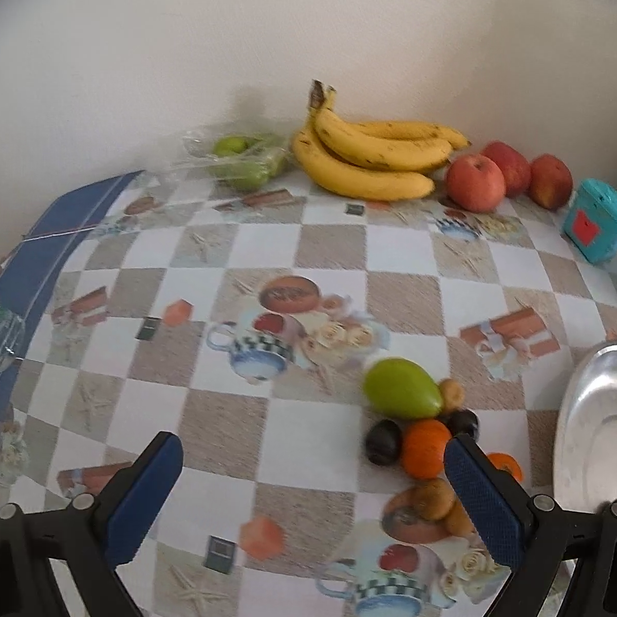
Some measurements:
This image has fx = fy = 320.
Prompt: How broad is the green mango @ column 400, row 389? (in m)
Response: 0.051 meters.

